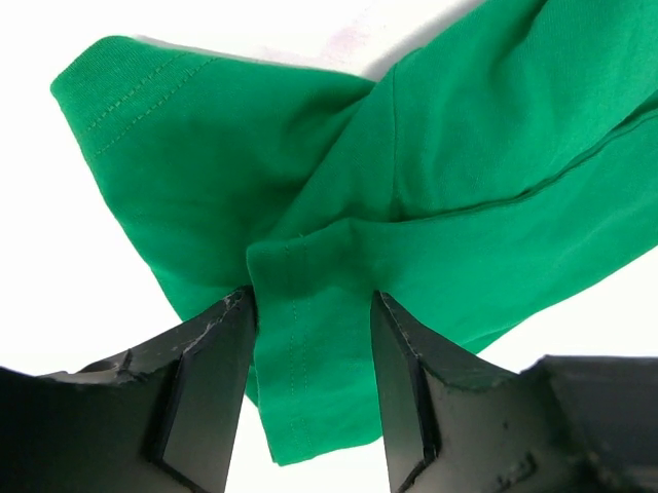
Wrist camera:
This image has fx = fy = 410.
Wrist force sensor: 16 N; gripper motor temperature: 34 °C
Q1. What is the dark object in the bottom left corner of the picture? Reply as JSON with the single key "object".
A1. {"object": "gripper finger"}

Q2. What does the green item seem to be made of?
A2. Fabric

Q3. Depth reading at the spot at (198,336) (mm)?
A3. 95mm

Q4. Is the sleeve cuff at (129,108) more than 70mm from where the picture was taken?
A4. Yes

Q5. Who's farther from the camera here, the spot at (190,346) or the spot at (64,188)?
A5. The spot at (64,188)

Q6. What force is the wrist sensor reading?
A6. 16 N

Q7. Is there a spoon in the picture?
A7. No, there isn't.

